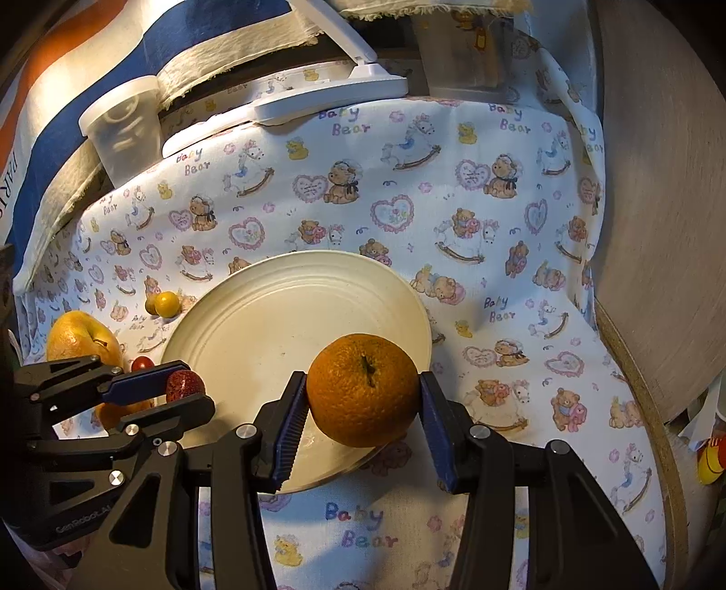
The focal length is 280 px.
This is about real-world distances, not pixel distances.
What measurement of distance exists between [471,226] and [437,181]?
4.5cm

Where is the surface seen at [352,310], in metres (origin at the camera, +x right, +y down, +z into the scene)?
(-0.008, 0.003, 0.206)

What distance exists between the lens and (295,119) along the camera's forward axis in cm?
16.6

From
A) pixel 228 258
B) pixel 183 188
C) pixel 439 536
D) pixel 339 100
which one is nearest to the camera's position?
pixel 439 536

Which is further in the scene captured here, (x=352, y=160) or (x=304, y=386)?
(x=352, y=160)

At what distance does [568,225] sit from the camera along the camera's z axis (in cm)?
20.6

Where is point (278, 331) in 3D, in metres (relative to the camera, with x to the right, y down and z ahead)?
(-0.064, 0.019, 0.204)

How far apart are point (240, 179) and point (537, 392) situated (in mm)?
275

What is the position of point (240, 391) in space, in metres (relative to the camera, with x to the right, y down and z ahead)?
(-0.083, 0.058, 0.169)

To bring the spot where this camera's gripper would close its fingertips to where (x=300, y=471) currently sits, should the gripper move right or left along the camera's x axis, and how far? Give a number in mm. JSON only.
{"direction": "left", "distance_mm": 34}

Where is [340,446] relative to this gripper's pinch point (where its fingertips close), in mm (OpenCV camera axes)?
(-13, 36, 1)

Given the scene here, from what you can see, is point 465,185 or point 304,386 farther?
point 465,185

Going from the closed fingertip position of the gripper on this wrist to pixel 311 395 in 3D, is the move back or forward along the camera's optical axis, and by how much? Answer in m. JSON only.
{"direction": "back", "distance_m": 0.026}

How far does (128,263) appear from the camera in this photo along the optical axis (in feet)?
0.797

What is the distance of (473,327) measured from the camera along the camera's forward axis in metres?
0.229

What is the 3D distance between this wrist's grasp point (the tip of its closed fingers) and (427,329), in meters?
0.054

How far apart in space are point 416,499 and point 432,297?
0.547 ft

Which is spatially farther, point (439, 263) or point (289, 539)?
point (439, 263)

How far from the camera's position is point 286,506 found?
11.7 centimetres

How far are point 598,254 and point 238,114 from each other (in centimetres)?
36.1

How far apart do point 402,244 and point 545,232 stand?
0.135m

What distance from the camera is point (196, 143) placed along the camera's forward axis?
20.6 cm

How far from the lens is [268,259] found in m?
0.238

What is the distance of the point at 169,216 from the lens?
21.0 cm

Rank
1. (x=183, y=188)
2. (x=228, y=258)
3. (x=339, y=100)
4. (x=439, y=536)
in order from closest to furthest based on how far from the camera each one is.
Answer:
(x=439, y=536)
(x=339, y=100)
(x=183, y=188)
(x=228, y=258)

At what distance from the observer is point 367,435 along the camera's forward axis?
0.311ft

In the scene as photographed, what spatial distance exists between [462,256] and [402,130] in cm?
11.2
